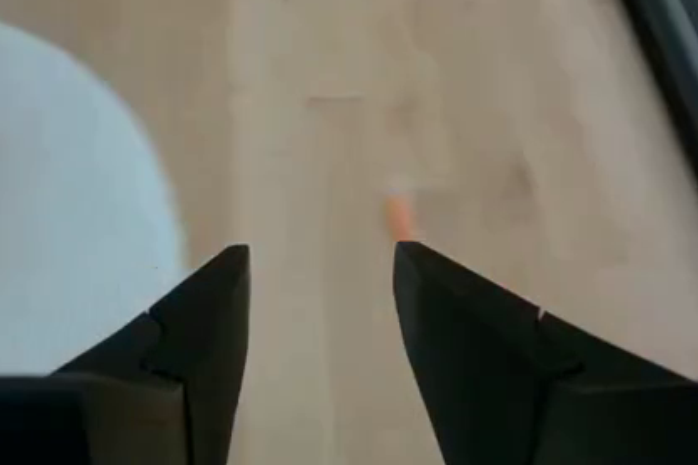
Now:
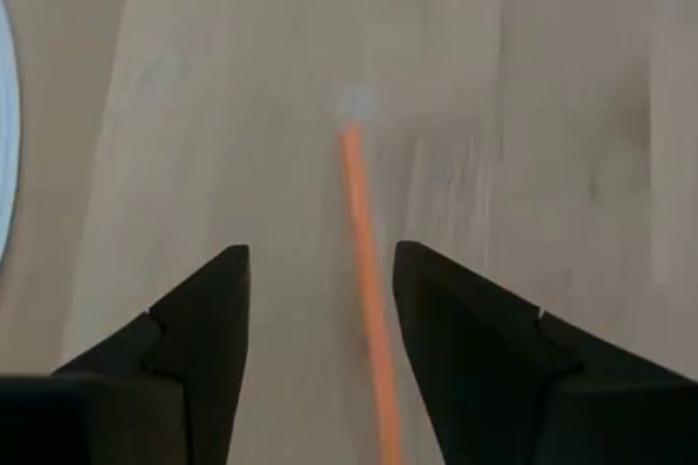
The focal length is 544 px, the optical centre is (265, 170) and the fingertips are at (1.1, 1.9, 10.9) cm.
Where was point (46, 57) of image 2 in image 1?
[192, 176]
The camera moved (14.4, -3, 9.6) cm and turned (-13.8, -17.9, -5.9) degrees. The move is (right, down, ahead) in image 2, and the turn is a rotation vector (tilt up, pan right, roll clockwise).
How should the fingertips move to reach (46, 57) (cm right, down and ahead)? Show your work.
Same point in image 1: (192, 176)
Lens distortion: small
Without the rotation = (192, 176) rotated by (13.8, 17.9, 5.9) degrees = (371, 43)
Shift in x = 371 - 46 = 325 px
Pixels from centre = 371 - 265 = 106 px
Depth = (focal length * move right - pixels from centre * move ahead) / shift = (544 * 14.4 - 106 * 9.6) / 325 = (7833.6 - 1017.6) / 325 = 6816 / 325 = 21.0 cm
Right of the camera = (x - centre x) * depth / focal length = (46 - 265) * 21.0 / 544 = -8.5 cm
Down from the camera = (y - centre y) * depth / focal length = (57 - 170) * 21.0 / 544 = -4.4 cm
Offset = (right, down, depth) - fingertips = (-8.5, -4.4, 21.0) - (1.1, 1.9, 10.9) = (-9.6, -6.3, 10.1) cm
Would closing now pinch that exact spot? no
